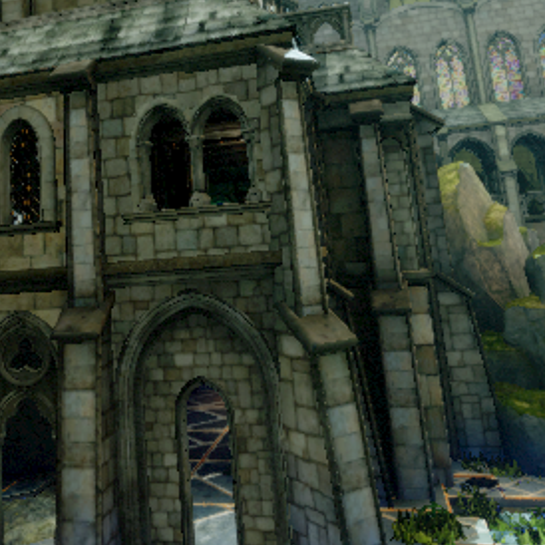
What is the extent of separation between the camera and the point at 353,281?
590 inches

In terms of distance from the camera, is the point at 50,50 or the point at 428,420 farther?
the point at 428,420

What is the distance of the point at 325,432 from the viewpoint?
9.61m

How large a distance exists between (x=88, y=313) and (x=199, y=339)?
6.11 ft

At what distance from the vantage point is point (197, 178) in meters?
10.5

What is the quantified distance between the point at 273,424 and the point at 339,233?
576 cm

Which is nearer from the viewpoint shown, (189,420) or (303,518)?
(303,518)

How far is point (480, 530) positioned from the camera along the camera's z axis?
1272 cm

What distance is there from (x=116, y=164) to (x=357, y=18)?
38.3m

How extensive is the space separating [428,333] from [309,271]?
5693 millimetres

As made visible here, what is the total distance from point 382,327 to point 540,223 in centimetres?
2597

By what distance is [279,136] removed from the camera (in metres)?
10.2

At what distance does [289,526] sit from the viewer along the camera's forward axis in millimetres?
10542

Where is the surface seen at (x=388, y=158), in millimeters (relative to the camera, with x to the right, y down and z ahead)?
(2615, -2711, 14899)

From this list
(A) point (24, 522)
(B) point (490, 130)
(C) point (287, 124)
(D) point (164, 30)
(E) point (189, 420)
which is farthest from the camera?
(B) point (490, 130)

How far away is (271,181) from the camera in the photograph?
33.1 ft

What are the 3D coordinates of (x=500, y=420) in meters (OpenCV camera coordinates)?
(4.96, 3.08, 16.25)

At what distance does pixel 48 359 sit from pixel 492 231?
1392 centimetres

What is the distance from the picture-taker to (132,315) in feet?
35.0

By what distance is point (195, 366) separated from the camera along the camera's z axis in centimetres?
1086

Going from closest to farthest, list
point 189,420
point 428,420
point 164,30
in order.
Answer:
point 164,30
point 428,420
point 189,420

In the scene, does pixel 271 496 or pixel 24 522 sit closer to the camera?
pixel 271 496

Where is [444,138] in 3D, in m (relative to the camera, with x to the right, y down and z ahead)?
(9.69, -7.91, 37.31)
